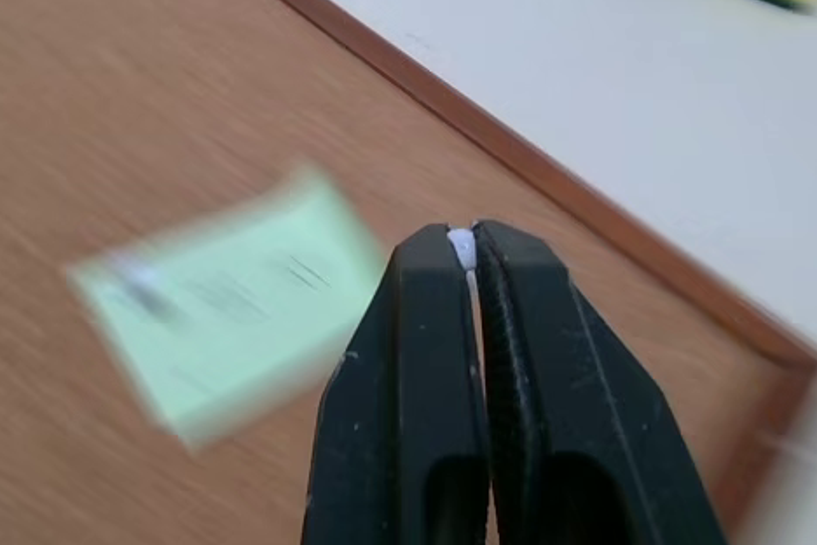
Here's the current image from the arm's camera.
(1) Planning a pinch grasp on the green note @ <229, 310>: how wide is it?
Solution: 3.0 inches.
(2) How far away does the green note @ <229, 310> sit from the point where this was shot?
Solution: 6.6 inches.
